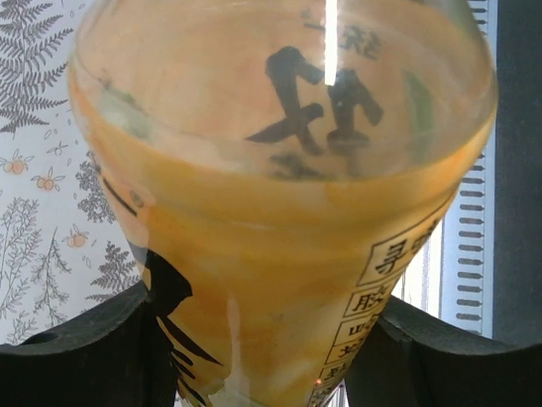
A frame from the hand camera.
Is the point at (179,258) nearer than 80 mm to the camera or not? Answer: yes
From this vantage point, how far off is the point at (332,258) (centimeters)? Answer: Somewhere near 6.3 cm.
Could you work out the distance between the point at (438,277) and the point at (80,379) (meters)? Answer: Looks like 0.305 m.
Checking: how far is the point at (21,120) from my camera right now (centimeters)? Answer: Roughly 36.0 cm from the viewpoint.
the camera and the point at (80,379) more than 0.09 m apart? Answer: no
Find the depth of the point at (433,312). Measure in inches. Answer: Depth: 12.2 in.
